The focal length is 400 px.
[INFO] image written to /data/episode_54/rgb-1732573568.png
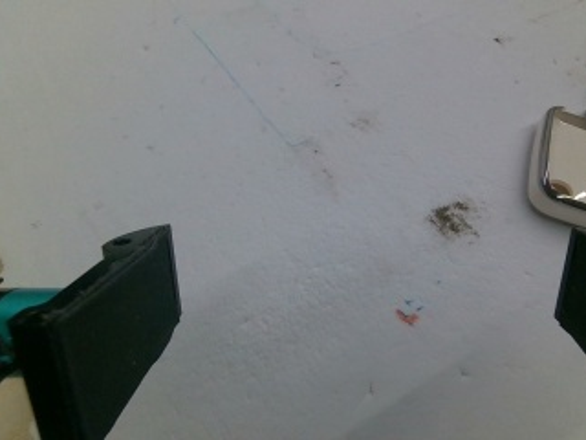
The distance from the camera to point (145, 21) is 281 millimeters.
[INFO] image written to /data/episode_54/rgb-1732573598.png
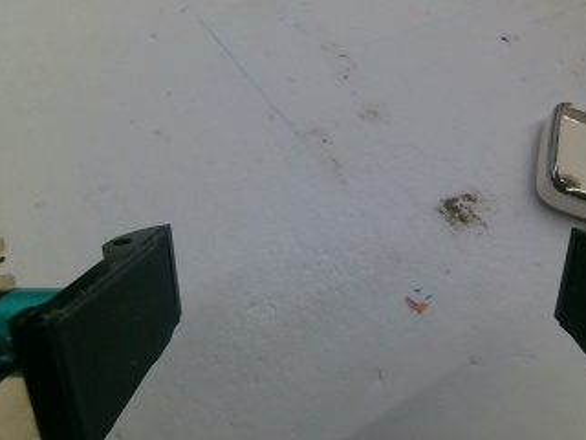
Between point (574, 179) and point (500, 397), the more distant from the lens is point (574, 179).
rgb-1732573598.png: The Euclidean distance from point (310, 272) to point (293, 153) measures 67 millimeters.
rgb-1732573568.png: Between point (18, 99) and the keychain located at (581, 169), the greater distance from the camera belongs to point (18, 99).
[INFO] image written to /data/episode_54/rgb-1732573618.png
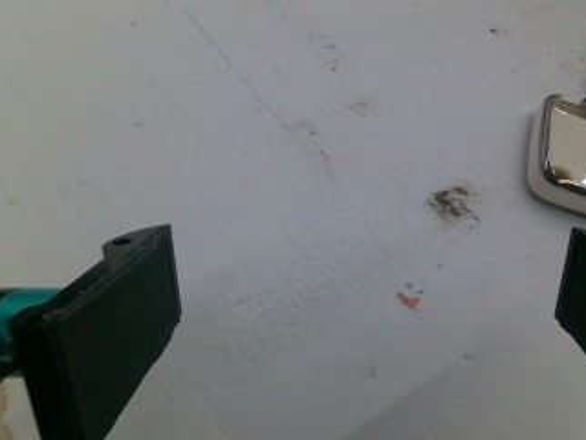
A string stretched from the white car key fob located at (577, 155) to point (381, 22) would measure 151 millimeters.
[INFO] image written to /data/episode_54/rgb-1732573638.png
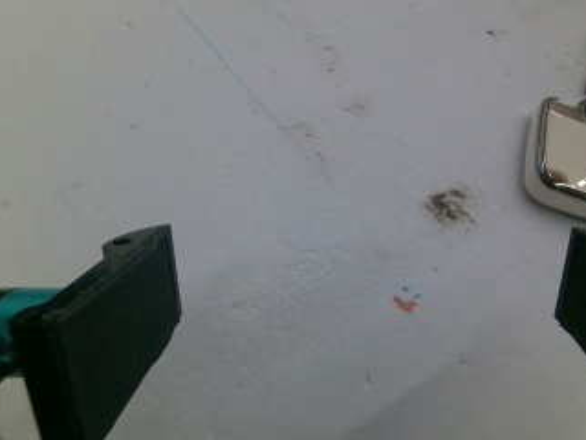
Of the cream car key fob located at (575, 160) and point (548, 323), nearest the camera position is point (548, 323).
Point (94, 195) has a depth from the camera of 179 millimeters.
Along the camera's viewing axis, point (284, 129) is 202 millimeters out.
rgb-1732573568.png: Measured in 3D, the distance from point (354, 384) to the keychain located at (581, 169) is 144 millimeters.
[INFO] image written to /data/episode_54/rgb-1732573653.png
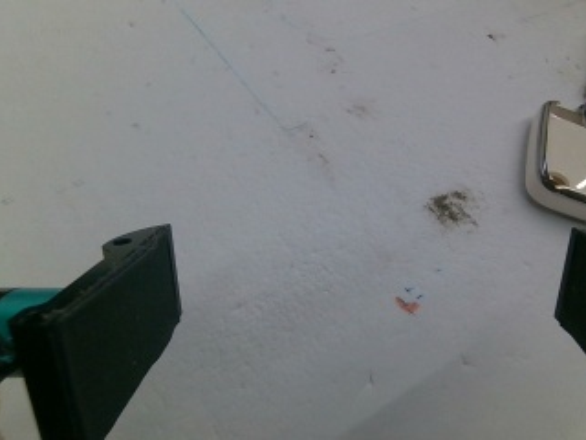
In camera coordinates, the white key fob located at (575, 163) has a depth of 174 millimeters.
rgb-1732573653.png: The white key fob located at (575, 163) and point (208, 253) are 171 millimeters apart.
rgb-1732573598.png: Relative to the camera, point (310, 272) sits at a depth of 164 millimeters.
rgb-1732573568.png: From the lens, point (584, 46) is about 250 millimeters away.
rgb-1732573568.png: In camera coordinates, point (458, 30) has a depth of 265 millimeters.
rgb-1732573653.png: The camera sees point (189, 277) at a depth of 157 millimeters.
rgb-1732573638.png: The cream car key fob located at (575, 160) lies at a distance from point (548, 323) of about 80 millimeters.
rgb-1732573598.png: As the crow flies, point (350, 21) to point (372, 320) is 212 millimeters.
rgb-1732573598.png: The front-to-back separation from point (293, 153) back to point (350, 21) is 69 millimeters.
